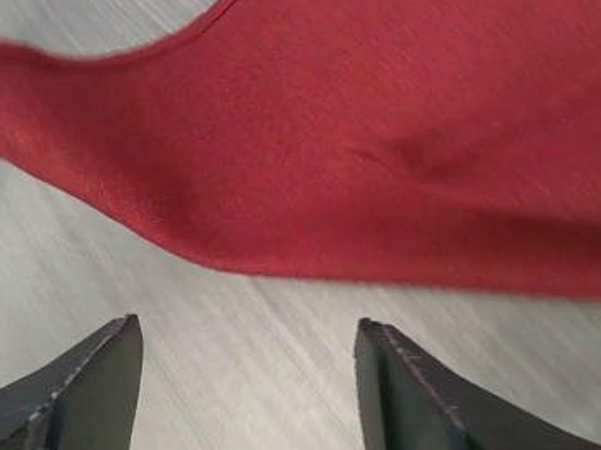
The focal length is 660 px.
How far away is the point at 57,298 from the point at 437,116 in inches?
8.50

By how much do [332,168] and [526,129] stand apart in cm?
7.4

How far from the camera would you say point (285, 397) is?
257mm

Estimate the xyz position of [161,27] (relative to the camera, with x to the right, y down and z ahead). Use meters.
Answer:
(-0.073, -0.103, 0.344)

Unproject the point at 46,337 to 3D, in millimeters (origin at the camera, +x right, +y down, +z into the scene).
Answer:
(-135, 59, 337)

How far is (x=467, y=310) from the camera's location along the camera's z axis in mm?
228

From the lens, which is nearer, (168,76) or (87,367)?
(87,367)

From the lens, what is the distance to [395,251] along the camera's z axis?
0.240m

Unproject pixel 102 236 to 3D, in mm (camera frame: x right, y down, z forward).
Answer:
(-101, 6, 331)

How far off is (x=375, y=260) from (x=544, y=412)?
0.250ft

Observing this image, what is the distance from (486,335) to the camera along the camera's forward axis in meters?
0.223

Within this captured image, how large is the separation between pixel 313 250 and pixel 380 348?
0.126m

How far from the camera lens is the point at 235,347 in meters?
0.274

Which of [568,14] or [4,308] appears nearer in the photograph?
[568,14]

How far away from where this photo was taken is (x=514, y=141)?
0.751 feet

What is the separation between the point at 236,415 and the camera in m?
0.266

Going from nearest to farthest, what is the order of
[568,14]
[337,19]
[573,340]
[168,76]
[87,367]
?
[87,367] → [573,340] → [568,14] → [337,19] → [168,76]

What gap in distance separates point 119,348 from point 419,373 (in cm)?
6.0

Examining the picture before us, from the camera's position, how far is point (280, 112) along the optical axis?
0.941ft

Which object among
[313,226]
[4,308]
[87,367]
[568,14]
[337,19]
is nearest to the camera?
[87,367]

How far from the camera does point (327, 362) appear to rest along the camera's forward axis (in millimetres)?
251

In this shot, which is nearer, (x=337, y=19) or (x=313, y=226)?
(x=313, y=226)

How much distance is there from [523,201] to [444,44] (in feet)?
0.256
